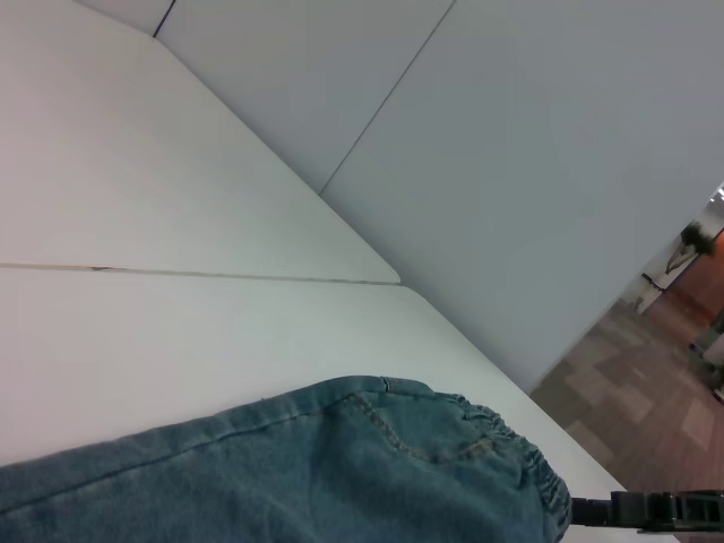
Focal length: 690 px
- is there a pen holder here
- no
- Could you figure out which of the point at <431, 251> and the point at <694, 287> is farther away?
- the point at <694, 287>
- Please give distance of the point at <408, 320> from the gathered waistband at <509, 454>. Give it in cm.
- about 32.1 cm
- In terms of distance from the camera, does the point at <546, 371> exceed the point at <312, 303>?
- yes
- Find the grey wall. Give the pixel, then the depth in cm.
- <509, 148>, 84.4 cm
